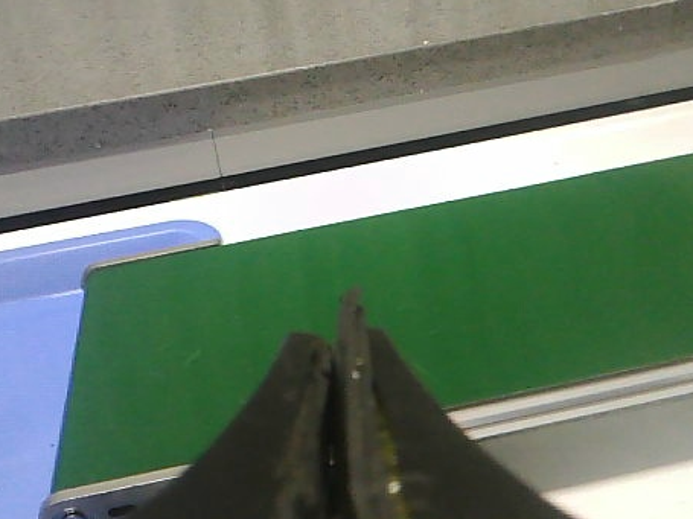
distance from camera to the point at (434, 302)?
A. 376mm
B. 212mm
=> A
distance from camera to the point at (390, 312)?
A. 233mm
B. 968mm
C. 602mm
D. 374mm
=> D
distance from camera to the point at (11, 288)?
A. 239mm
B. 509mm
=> B
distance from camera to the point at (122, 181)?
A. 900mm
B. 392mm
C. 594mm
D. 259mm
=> C
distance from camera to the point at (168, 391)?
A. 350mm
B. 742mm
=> A
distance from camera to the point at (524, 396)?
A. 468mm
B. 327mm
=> B
